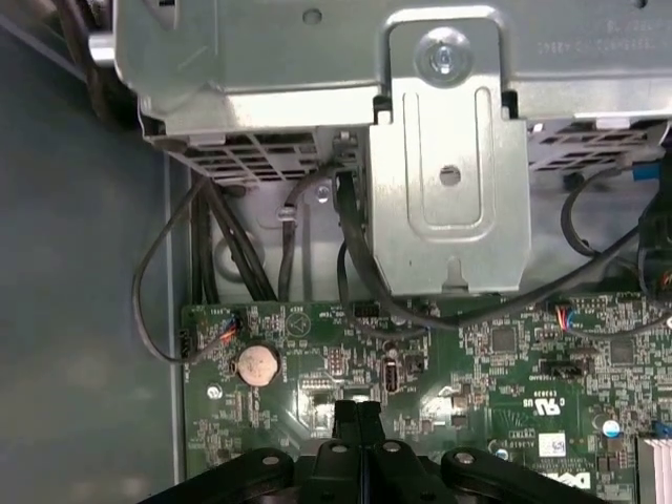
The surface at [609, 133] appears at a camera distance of 0.148 metres.
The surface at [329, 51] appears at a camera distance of 0.129 metres.
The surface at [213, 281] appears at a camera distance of 0.228 metres.
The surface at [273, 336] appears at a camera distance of 0.211 metres.
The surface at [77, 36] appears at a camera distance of 0.118 metres.
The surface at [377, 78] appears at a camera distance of 0.129 metres.
